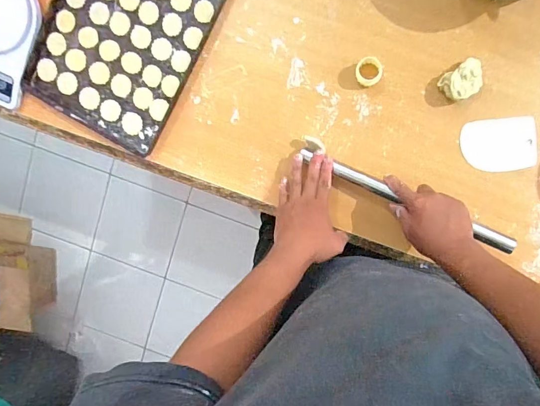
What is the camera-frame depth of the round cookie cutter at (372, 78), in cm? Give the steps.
Opposite edges: (368, 56), (368, 87)
Actual size parallel to the image plane ≈ 4.8 cm
Size in pixels = 87 - 56 = 31 px
Focal length ≈ 390 px
Depth = focal length × actual size / size in pixels = 390 × 4.8 / 31 = 60.4 cm
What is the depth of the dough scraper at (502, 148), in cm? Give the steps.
Opposite edges: (458, 143), (537, 143)
Actual size parallel to the image plane ≈ 12.4 cm
Size in pixels = 537 - 458 = 79 px
Depth = focal length × actual size / size in pixels = 390 × 12.4 / 79 = 61.2 cm
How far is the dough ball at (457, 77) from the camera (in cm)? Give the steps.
Opposite edges: (439, 90), (481, 62)
Actual size parallel to the image plane ≈ 7.7 cm
Size in pixels = √((481 - 439)² + (90 - 62)²) = 50 px
Depth = focal length × actual size / size in pixels = 390 × 7.7 / 50 = 60.1 cm
